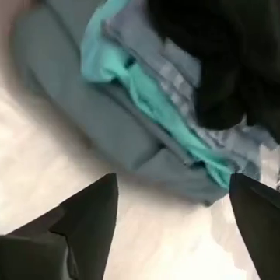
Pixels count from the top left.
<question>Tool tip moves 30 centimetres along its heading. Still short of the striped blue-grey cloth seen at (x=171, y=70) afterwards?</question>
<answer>No.</answer>
